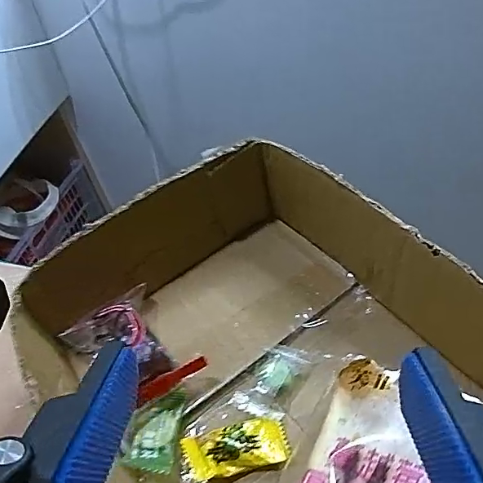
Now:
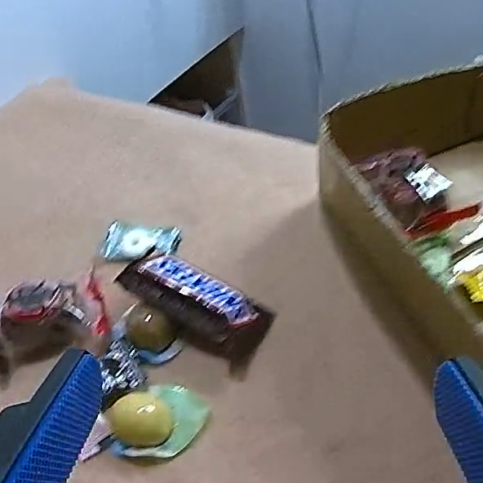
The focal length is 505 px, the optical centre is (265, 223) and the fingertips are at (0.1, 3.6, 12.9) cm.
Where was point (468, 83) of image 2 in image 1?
[200, 186]
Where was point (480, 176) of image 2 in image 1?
[231, 295]
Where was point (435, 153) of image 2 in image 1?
[179, 275]
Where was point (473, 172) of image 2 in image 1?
[224, 291]
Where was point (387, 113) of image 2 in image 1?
[96, 260]
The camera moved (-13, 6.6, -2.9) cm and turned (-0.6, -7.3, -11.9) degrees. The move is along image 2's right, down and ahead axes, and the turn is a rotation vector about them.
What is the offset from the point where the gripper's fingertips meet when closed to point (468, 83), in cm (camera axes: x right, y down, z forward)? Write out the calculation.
Same point in image 1: (200, 186)
Lens distortion: too large to triangulate
Estimated depth ≈ 30.6 cm
Right of the camera ≈ 13.5 cm
Down from the camera ≈ -9.3 cm
Offset = (right, down, depth) - fingertips = (13.5, -9.3, 30.6) - (0.1, 3.6, 12.9) = (13.4, -12.9, 17.7) cm
Is that point where the fingertips would close? no
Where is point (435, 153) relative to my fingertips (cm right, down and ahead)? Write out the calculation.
Same point in image 1: (179, 275)
Lens distortion: small
Corrected for the turn = (179, 275) rotated by (0.6, 7.3, 11.9) degrees = (236, 257)
Parallax in x = 236 - 435 = -199 px
Pixels from centre = 236 - 265 = -29 px
Depth = (focal length * move right - pixels from centre * move ahead) / parallax = (505 * (-13) - (-29) * (-2.9)) / (-199) = (-6565 - 84.1) / (-199) = -6649.1 / (-199) = 33.4 cm
Right of the camera ≈ 11.8 cm
Down from the camera ≈ -4.9 cm
Offset = (right, down, depth) - fingertips = (11.8, -4.9, 33.4) - (0.1, 3.6, 12.9) = (11.7, -8.5, 20.5) cm
Is that point where the fingertips would close? no
